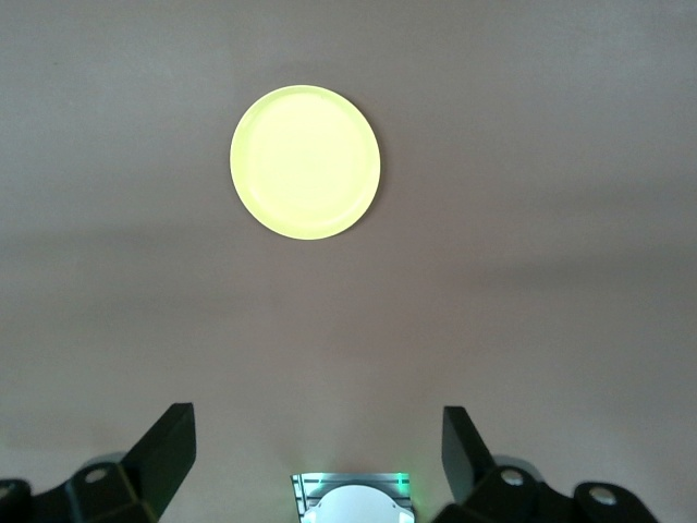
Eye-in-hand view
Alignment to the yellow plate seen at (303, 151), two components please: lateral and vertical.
left: 4.5 centimeters, then up: 15.5 centimeters

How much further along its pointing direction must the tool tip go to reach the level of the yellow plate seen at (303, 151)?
37.9 centimeters

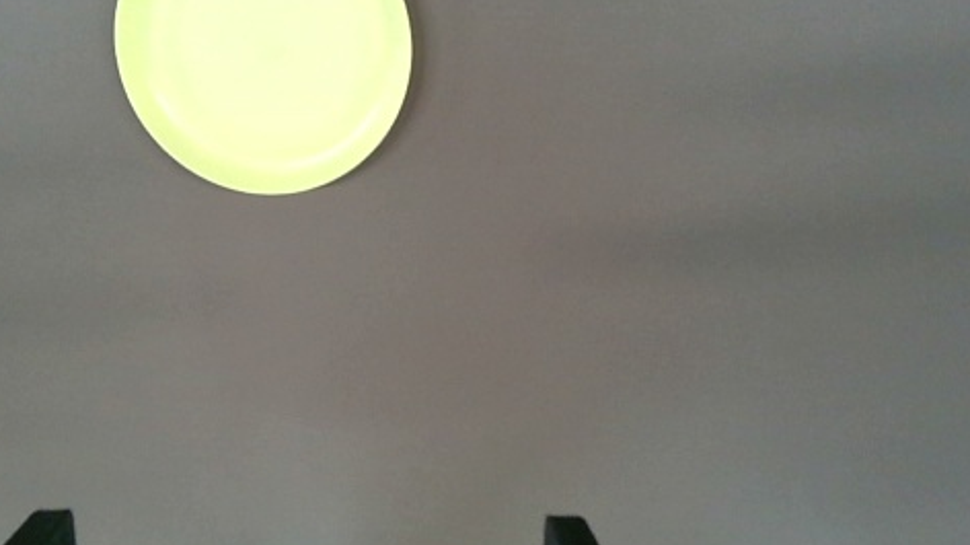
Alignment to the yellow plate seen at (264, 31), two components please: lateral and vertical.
left: 5.3 centimeters, then up: 15.4 centimeters

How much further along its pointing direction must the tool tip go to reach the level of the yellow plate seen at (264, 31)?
35.7 centimeters

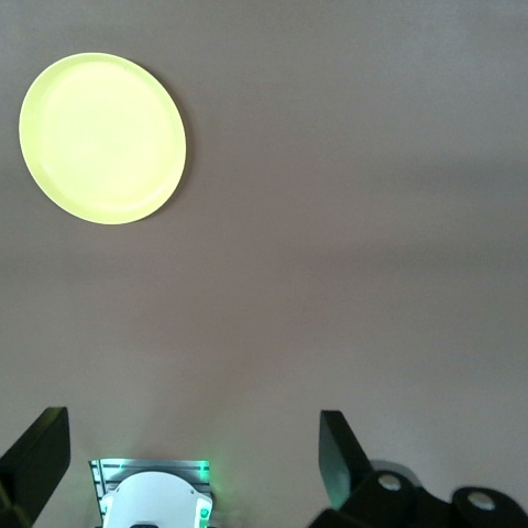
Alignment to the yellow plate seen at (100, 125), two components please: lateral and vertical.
left: 12.8 centimeters, then up: 17.9 centimeters

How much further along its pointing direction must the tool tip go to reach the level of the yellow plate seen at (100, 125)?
33.7 centimeters

